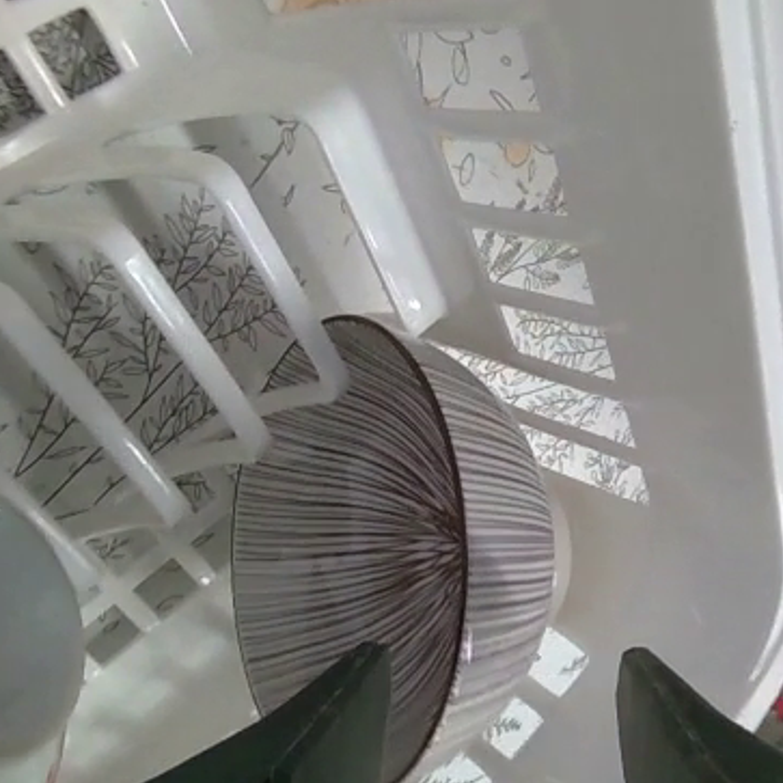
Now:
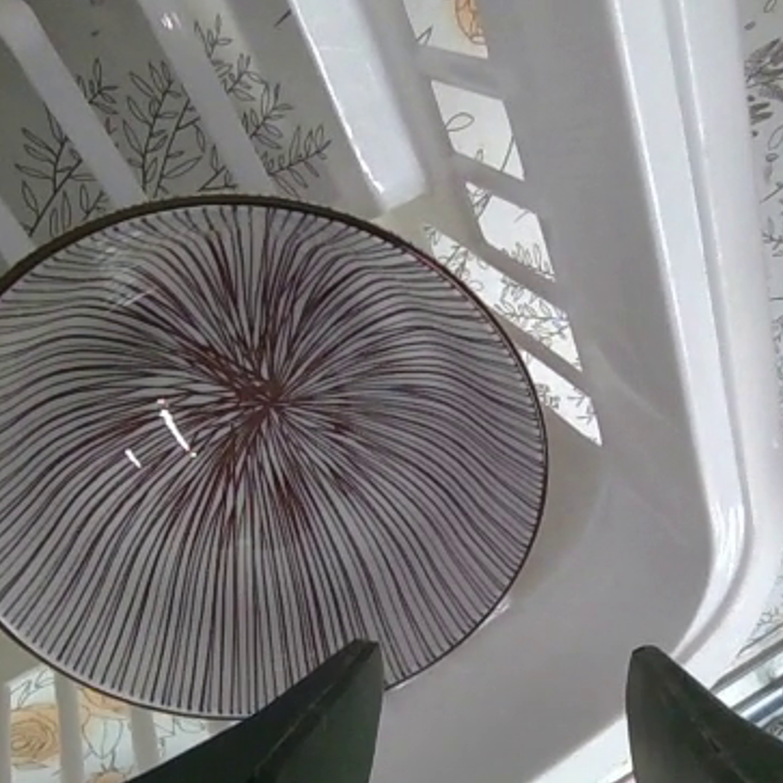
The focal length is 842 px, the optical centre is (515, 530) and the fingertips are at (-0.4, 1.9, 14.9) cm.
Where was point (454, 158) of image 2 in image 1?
[489, 287]
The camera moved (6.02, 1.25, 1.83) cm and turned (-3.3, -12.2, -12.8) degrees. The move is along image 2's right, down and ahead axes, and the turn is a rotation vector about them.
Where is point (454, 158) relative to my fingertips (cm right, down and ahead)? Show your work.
Match in image 1: (489, 287)
Lens distortion: small
With the camera's turn undone = (489, 287) rotated by (3.3, 12.2, 12.8) degrees = (733, 248)
Shift in x = 733 - 454 = 279 px
Pixels from centre = 733 - 515 = 218 px
Depth = (focal length × move right - pixels from centre × move ahead) / shift = (842 × 6.02 - 218 × 1.83) / 279 = (5068.84 - 398.94) / 279 = 4669.9 / 279 = 16.7 cm
Right of the camera = (x - centre x) × depth / focal length = (454 - 515) × 16.7 / 842 = -1.2 cm
Down from the camera = (y - centre y) × depth / focal length = (158 - 530) × 16.7 / 842 = -7.4 cm
Offset = (right, down, depth) - fingertips = (-1.2, -7.4, 16.7) - (-0.4, 1.9, 14.9) = (-0.8, -9.3, 1.8) cm
Between the fingers? no
